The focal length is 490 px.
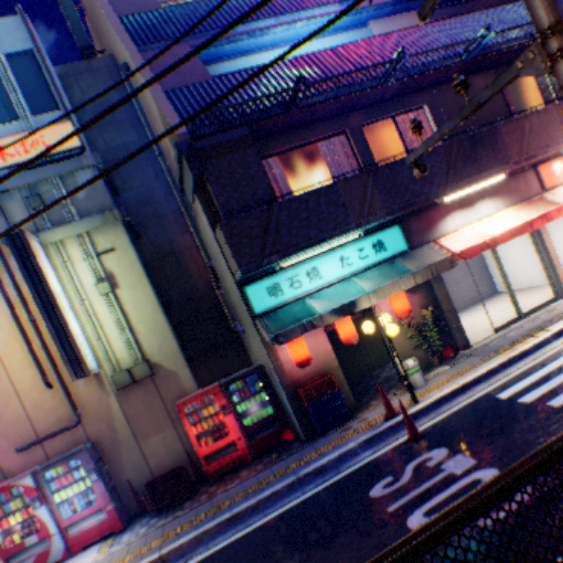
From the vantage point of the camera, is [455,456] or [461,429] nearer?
[455,456]

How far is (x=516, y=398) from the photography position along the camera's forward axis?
8769mm

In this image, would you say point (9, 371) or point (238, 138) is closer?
point (238, 138)

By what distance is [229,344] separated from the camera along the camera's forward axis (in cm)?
1599

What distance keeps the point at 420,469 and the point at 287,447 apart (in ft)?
15.7

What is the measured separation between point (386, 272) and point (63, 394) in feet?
27.6

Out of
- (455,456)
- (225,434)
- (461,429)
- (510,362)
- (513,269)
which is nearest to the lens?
(455,456)

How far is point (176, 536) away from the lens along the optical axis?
31.7ft

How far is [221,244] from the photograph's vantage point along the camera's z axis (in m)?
11.8

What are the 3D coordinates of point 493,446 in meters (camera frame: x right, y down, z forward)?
(3.46, 2.70, 7.39)

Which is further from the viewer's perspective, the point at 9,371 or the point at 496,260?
the point at 496,260

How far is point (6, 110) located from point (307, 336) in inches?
361

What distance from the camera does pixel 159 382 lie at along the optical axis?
13.1 m

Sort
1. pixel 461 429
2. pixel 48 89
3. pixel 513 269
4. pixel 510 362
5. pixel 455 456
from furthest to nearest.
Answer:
pixel 513 269
pixel 48 89
pixel 510 362
pixel 461 429
pixel 455 456

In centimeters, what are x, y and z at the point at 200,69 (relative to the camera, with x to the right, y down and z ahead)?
(-185, -516, 1269)

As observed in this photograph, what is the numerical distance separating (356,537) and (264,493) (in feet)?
10.5

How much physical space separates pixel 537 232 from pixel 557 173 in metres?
1.87

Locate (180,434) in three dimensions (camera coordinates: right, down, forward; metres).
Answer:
(-2.48, 3.96, 13.00)

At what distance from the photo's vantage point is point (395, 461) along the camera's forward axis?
8.65 metres

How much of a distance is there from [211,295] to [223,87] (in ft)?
21.2

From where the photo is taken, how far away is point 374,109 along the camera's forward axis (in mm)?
13297

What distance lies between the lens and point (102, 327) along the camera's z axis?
1304cm

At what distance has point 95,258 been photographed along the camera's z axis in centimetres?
1322
